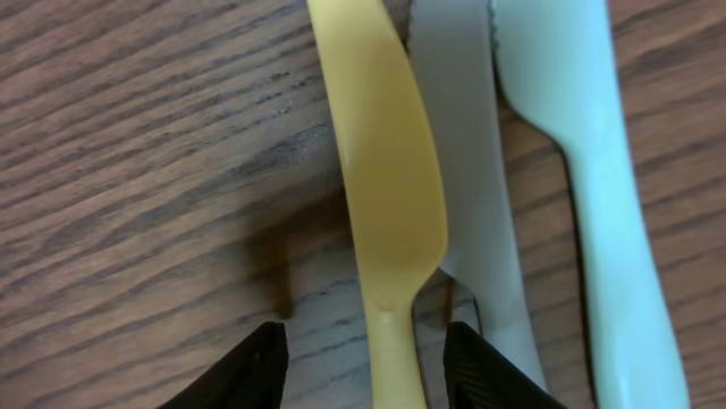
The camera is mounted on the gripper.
**Question:** how far left right up down to get on the yellow knife at 385,194
Reply in plain English.
**Answer:** 0.2 in to the right and 1.4 in up, then it's aligned.

**Question:** Is the gripper currently to the right of the grey knife at 471,194, so that it must move left? Return a boolean.
**Answer:** false

**Question:** How far is the pale blue utensil from the end of the gripper fingers? Reply in plain English.
**Answer:** Distance is 2.6 in.

